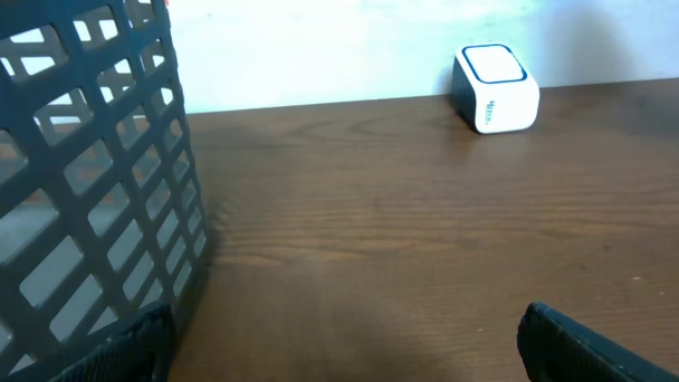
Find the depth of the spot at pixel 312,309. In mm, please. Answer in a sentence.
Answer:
The depth is 283 millimetres.
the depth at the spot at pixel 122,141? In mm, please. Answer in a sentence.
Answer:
The spot at pixel 122,141 sits about 183 millimetres away.
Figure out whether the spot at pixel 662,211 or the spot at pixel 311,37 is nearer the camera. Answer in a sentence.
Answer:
The nearer one is the spot at pixel 662,211.
